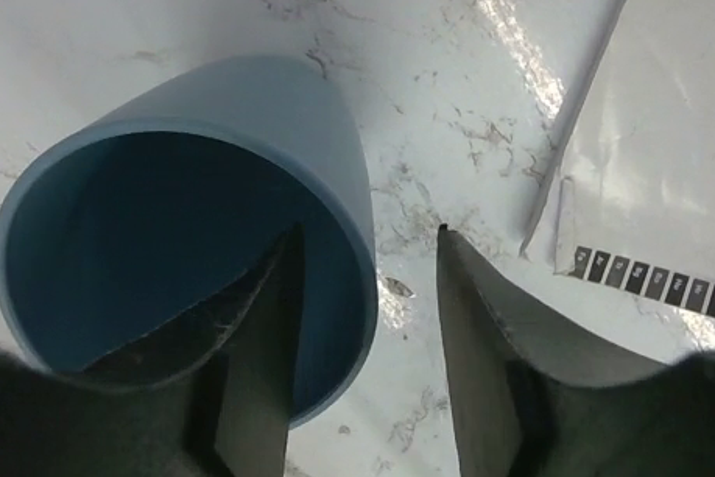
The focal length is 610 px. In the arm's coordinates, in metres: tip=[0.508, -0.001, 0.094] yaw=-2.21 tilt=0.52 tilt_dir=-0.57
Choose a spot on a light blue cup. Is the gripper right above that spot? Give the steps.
Light blue cup: at (179, 234)
Going straight down, the gripper lands at: (369, 242)
Error right in the picture ≈ -0.060 m
Error up in the picture ≈ -0.016 m
Picture right, in the arm's axes = (cos(yaw), sin(yaw)) = (cos(-2.21), sin(-2.21)) = (-0.597, -0.803)
Picture up, in the arm's axes = (-sin(yaw), cos(yaw)) = (0.803, -0.597)
Move = error right × picture right + error up × picture up = -0.060 × (-0.597, -0.803) + (-0.016) × (0.803, -0.597) = (0.023, 0.058) m
Goal = tip + move = (0.508, -0.001) + (0.023, 0.058) = (0.531, 0.057) m
Distance to move = √(0.023² + 0.058²) = 0.062 m
Lined up (within 0.02 m)? 0.062 ≥ 0.02, so no
